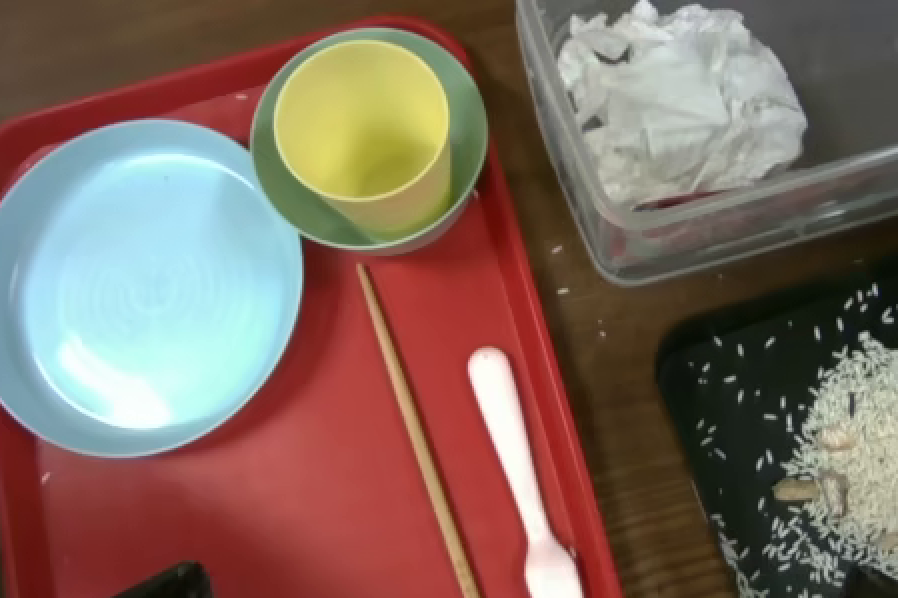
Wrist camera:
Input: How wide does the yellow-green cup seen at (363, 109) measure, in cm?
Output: 7
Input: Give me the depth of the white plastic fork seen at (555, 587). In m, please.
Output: 0.32
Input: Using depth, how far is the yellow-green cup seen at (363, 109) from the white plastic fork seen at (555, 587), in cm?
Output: 24
